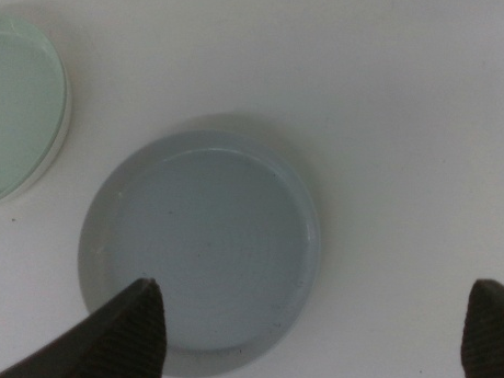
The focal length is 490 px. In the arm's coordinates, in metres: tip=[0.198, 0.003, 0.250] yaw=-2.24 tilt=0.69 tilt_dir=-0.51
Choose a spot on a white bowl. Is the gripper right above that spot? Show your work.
White bowl: at (59, 142)
Where the gripper would land: (340, 344)
Error right in the image ≈ -0.227 m
Error up in the image ≈ 0.162 m
Image right, in the arm's axes = (cos(yaw), sin(yaw)) = (cos(-2.24), sin(-2.24)) = (-0.620, -0.784)
Image up, in the arm's axes = (-sin(yaw), cos(yaw)) = (0.784, -0.620)
Move = error right × image right + error up × image up = -0.227 × (-0.620, -0.784) + 0.162 × (0.784, -0.620) = (0.268, 0.078) m
New position = tip + move = (0.198, 0.003) + (0.268, 0.078) = (0.466, 0.081) m
Distance to move = √(0.268² + 0.078²) = 0.279 m
Lined up (within 0.02 m)? 0.279 ≥ 0.02, so no
